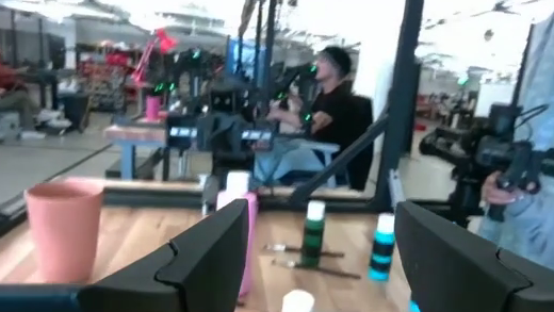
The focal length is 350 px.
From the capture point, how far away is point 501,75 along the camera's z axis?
4.610 meters

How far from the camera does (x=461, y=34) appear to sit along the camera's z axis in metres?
4.500

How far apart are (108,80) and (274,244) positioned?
5.132m

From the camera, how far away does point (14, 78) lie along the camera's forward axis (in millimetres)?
4659

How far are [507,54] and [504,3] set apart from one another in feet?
2.262

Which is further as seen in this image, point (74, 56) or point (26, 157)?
point (74, 56)

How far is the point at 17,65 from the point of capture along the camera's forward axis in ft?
15.427

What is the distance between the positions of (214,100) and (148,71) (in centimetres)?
195.7

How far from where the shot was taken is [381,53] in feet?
12.330

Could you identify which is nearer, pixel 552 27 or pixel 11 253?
pixel 11 253

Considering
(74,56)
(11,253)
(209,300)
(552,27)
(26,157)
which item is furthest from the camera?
(74,56)

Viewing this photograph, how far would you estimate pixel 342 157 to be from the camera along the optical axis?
78.5cm

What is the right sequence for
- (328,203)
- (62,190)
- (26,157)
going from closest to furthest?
(62,190)
(328,203)
(26,157)

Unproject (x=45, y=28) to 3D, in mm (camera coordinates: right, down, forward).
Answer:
(-3065, -1694, 4706)

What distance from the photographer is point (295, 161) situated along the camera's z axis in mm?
2368

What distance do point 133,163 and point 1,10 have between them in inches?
172.29

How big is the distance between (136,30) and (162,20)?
0.449m

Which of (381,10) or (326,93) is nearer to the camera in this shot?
(326,93)

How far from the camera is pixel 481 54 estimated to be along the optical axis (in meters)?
4.558

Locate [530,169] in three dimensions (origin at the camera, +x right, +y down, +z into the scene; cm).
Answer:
(51.4, 2.8, 67.0)

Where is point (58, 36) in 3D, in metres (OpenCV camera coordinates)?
(-2.936, -1.602, 4.764)

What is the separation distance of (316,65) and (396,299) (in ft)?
6.040

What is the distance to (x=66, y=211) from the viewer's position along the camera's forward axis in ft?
1.384
